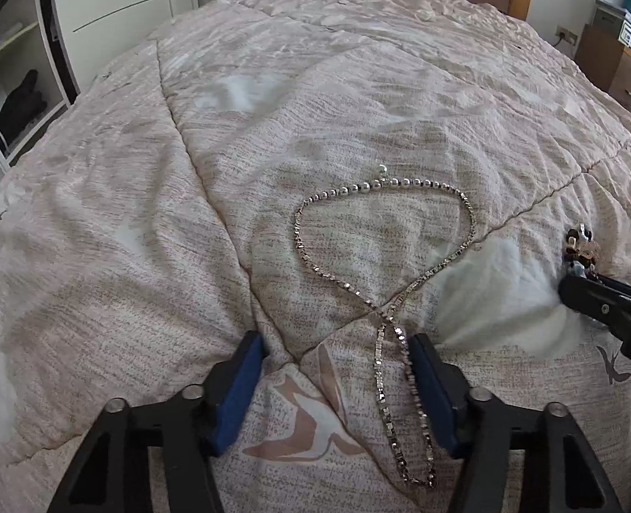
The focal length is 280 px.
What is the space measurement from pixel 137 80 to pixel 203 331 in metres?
0.466

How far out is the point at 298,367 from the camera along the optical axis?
94 mm

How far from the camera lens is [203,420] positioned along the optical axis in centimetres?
6.6

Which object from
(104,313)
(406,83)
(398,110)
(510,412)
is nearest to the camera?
(510,412)

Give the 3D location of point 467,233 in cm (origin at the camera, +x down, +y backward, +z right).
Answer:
(-1.1, -12.1, 7.2)

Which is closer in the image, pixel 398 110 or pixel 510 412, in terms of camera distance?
pixel 510 412

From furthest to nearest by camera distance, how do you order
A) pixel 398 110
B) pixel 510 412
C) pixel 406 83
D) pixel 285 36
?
pixel 285 36 > pixel 406 83 > pixel 398 110 > pixel 510 412

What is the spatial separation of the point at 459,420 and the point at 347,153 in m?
0.141

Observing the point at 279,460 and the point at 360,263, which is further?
the point at 360,263

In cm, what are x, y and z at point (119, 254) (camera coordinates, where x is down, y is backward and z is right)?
(-0.2, -10.9, -9.2)

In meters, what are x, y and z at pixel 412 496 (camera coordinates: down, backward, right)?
(0.080, -0.065, 0.031)

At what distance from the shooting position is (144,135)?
7.49 inches

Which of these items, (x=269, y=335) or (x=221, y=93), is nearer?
(x=269, y=335)

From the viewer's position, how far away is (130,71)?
374 millimetres

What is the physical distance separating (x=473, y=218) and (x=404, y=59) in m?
0.242

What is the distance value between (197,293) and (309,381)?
0.053 m

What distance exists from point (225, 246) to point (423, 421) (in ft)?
0.340

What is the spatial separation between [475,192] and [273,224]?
109 millimetres

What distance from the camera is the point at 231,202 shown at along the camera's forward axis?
0.440 feet

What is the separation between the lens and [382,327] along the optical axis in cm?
10.1

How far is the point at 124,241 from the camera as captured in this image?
11.6cm

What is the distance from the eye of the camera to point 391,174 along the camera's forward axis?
144mm

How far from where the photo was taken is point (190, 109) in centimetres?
20.5
